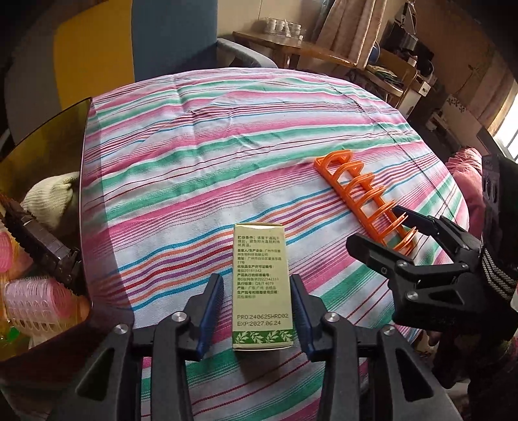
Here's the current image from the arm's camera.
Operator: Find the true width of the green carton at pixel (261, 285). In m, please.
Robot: About 0.030 metres, judging by the image.
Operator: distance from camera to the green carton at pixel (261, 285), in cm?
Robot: Depth: 9.9 centimetres.
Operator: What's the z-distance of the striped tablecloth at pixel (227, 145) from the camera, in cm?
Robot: Roughly 19.8 centimetres from the viewpoint.
